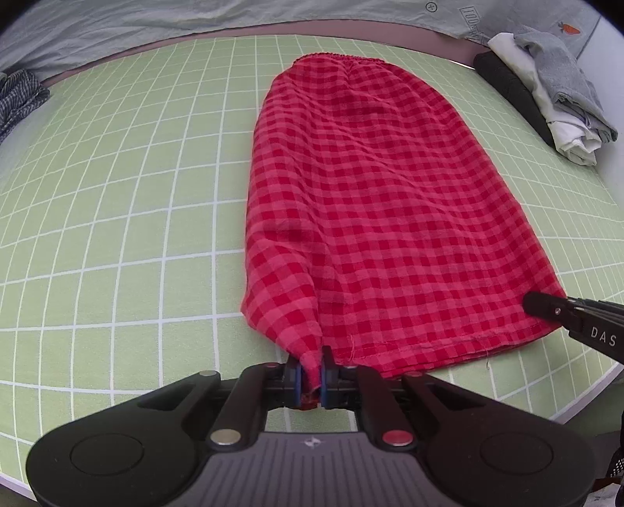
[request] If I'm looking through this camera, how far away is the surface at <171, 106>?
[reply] approximately 27cm
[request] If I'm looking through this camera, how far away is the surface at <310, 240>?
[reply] approximately 17cm
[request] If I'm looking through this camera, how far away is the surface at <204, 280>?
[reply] approximately 18cm
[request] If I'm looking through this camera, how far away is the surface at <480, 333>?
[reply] approximately 18cm
